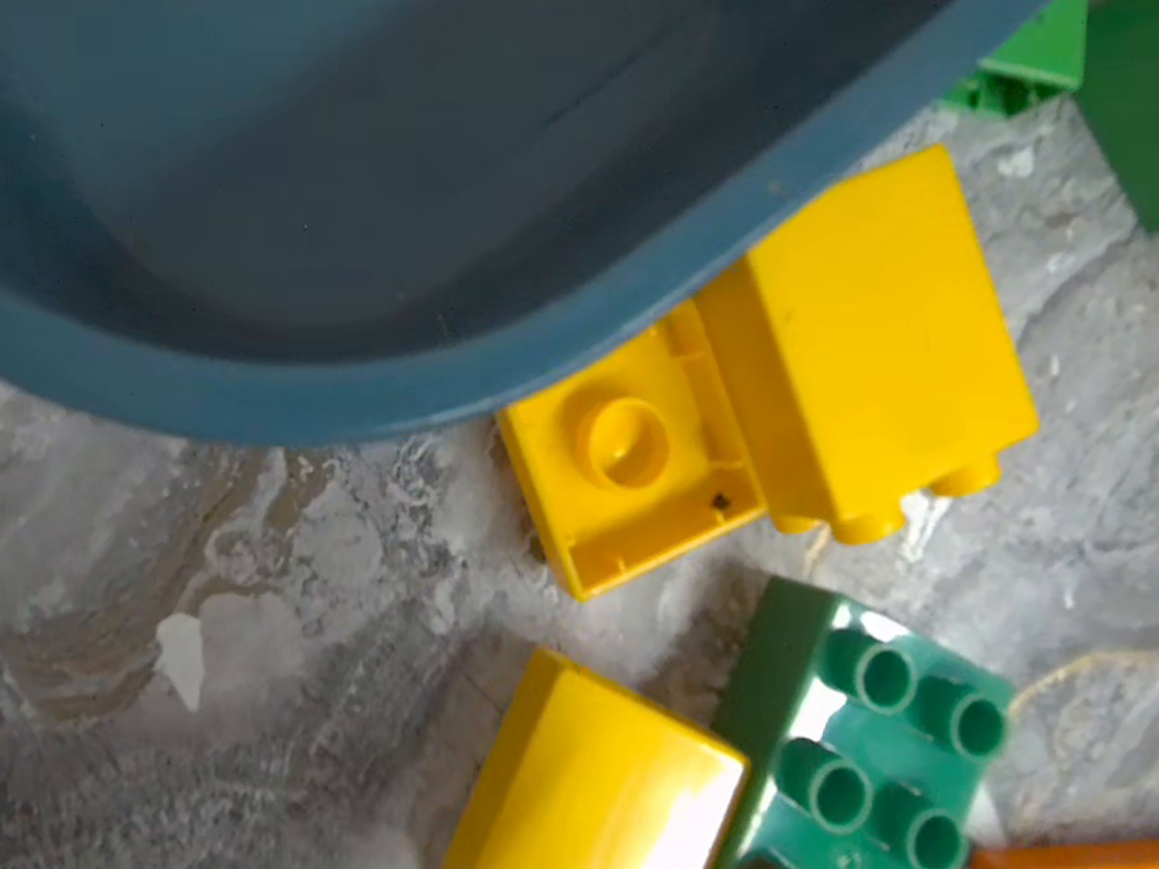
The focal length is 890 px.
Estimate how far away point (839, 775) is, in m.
0.125
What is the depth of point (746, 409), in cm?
12.5
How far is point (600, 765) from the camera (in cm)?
12.1
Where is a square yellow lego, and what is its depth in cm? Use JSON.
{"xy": [858, 332], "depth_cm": 11.5}
